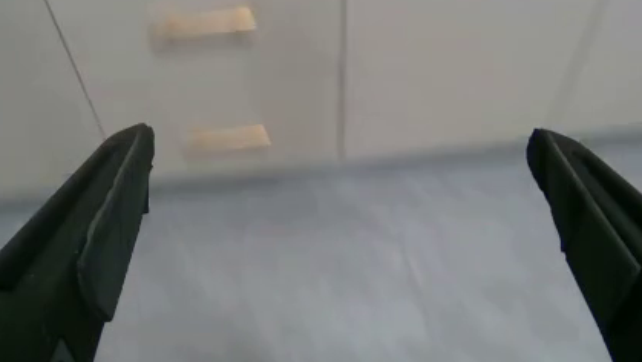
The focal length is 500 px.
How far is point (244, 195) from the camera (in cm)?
105.4
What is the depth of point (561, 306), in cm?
88.9
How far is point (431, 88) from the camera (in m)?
0.873
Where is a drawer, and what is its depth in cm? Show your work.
Position in the image: (212, 83)
Opposite edges: (79, 68), (337, 48)
Size in pixels = √((337 - 79)² + (68 - 48)²) = 259 px
Physical size ≈ 39.4 cm
Distance = focal length × physical size / size in pixels = 500 × 39.4 / 259 = 76.1 cm
